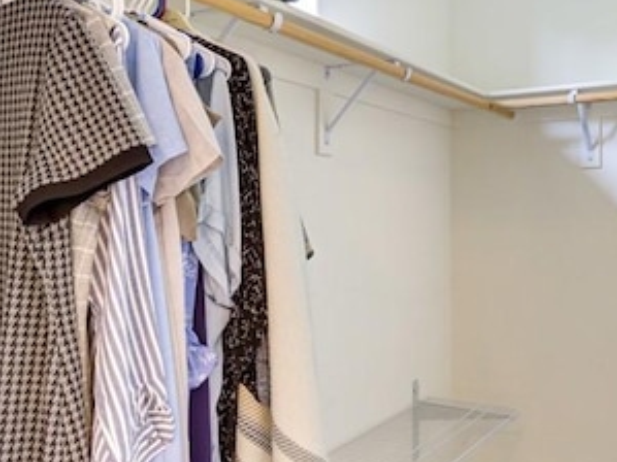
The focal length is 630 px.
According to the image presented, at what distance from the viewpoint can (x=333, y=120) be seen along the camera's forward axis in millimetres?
1790

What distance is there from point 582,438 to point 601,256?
675mm

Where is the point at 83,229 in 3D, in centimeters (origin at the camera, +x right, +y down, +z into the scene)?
(-25, 0, 76)

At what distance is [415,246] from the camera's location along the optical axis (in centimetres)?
226

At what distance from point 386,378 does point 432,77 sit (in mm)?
994

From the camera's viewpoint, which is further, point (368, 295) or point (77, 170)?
point (368, 295)

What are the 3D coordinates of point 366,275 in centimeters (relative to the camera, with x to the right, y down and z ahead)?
(19, 14, 201)

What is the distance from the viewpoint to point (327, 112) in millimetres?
1803

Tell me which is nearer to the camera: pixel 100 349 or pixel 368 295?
pixel 100 349

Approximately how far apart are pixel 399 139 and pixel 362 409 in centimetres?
91

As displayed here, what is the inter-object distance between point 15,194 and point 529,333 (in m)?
1.97

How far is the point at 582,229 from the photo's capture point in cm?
218

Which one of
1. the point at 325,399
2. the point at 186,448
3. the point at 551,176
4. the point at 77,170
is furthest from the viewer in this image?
the point at 551,176

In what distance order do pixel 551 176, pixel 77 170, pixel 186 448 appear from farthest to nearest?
1. pixel 551 176
2. pixel 186 448
3. pixel 77 170

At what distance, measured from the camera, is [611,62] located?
83.4 inches

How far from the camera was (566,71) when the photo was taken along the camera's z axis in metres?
2.22

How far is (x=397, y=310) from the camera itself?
7.07 ft

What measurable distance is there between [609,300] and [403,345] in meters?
0.77

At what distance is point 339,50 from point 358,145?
0.50m

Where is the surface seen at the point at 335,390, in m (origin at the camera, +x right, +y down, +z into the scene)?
(0.09, 0.47, 1.87)

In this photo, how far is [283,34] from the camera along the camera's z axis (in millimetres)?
1340

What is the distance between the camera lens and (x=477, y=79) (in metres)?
2.43

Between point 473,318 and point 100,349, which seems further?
point 473,318
